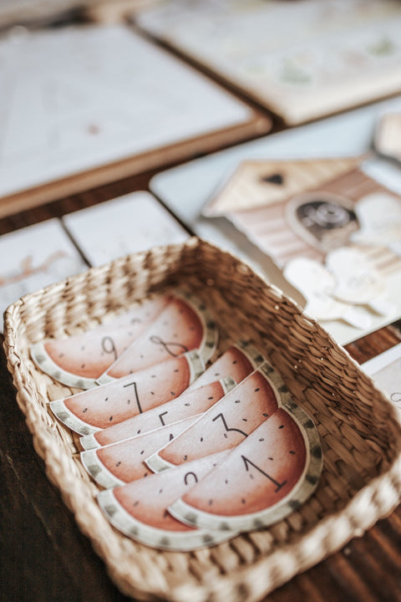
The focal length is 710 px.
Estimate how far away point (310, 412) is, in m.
0.281
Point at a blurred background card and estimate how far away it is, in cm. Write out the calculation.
Pixel: (123, 227)
Edges: (71, 233), (176, 221)
Size in the image = sqrt((176 - 71)**2 + (233 - 221)**2) = 106 px
True size ~ 5.5 cm
Distance = focal length * true size / size in the image = 710 * 5.5 / 106 = 36.8 cm
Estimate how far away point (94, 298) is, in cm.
31.3
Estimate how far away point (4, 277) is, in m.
0.344
